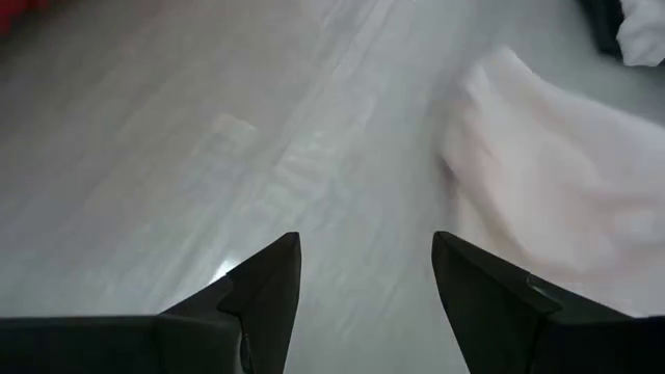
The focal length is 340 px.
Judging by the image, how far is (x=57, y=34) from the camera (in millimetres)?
233

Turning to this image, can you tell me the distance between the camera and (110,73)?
229mm

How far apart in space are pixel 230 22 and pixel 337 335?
245 millimetres

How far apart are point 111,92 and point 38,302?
134 millimetres

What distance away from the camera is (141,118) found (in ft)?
0.72

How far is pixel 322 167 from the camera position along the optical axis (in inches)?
9.15

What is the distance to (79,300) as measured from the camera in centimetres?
16.8

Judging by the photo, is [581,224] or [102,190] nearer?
[102,190]

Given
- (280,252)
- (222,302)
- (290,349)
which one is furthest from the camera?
(290,349)

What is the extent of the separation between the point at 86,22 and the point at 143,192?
0.15 m

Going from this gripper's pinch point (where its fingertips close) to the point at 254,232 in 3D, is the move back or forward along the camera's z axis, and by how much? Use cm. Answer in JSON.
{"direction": "forward", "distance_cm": 9.3}

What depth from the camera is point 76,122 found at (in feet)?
0.69

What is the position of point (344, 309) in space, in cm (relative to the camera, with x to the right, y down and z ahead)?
(0.5, 6.8, 19.3)

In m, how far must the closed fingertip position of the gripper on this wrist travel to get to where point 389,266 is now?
0.11

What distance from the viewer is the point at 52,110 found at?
0.21 m

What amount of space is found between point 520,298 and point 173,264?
17.4 cm

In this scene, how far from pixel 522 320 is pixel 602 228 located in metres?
0.29

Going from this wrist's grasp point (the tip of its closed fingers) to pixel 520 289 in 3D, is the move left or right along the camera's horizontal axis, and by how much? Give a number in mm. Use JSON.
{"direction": "right", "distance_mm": 27}

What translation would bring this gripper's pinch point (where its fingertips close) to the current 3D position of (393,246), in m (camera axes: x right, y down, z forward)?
(0.027, 0.017, 0.106)

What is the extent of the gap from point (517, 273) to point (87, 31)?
0.30 metres

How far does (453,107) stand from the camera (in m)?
0.28

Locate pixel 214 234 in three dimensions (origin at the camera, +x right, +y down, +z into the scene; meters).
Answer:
(-0.071, 0.025, 0.197)

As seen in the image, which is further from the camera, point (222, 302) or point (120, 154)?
point (120, 154)

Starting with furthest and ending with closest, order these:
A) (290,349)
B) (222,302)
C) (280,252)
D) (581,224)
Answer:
(581,224) → (290,349) → (280,252) → (222,302)

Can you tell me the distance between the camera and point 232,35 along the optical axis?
0.26 m

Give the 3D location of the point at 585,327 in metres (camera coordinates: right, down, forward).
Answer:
(0.037, 0.020, 0.049)
